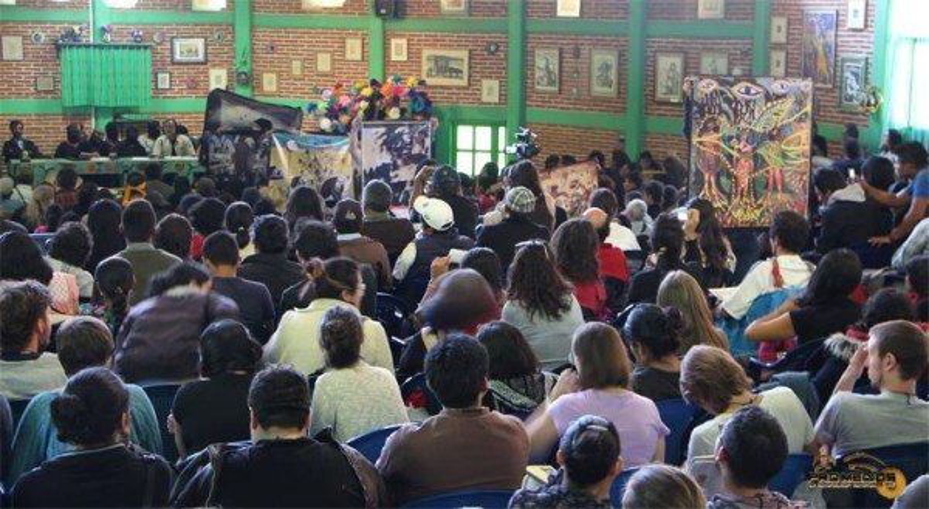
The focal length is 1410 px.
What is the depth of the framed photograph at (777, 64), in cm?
1689.1
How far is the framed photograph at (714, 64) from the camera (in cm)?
1781.2
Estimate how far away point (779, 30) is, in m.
16.922
